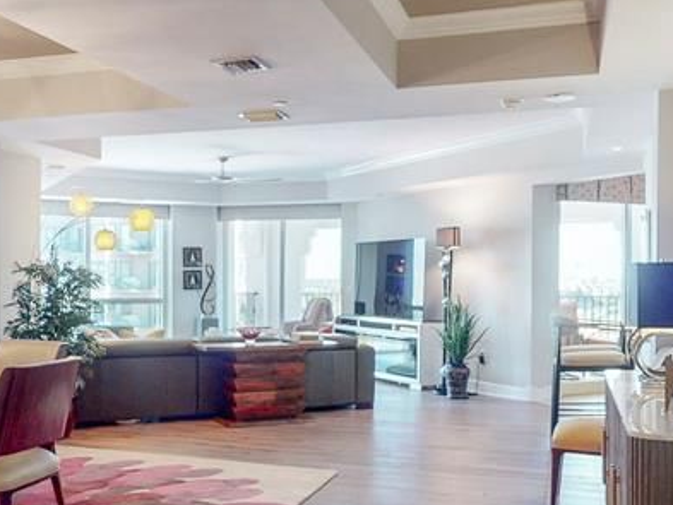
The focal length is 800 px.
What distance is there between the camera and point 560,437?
4.26 metres

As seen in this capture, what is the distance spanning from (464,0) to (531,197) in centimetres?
484

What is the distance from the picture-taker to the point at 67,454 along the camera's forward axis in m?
5.63

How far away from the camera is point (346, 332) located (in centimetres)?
1112

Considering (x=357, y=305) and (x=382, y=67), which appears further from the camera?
(x=357, y=305)

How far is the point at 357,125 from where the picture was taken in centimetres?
795

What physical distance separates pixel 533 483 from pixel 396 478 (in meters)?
0.87

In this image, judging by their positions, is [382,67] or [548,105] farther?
[548,105]

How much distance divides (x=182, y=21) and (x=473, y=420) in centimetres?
516

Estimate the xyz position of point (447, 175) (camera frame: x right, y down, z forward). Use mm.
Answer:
(1245, -878, 9510)

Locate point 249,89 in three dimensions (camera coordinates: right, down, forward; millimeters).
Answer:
(-576, -1031, 5110)

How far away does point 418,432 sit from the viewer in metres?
6.98

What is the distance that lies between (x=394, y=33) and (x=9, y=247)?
12.7 ft

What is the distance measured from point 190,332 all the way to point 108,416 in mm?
5232

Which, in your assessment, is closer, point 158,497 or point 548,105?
point 158,497

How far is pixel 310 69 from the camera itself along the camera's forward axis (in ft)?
15.1

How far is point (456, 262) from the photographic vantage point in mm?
9781

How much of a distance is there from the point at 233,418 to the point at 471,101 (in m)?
3.52

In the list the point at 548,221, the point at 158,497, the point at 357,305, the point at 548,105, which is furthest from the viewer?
the point at 357,305

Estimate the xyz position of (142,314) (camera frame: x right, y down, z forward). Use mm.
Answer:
(-2915, 928, 11641)

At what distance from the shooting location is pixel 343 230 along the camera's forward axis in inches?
456

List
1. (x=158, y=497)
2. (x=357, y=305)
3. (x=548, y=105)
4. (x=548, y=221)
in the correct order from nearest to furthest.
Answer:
1. (x=158, y=497)
2. (x=548, y=105)
3. (x=548, y=221)
4. (x=357, y=305)

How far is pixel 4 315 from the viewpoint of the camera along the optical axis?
21.7 ft
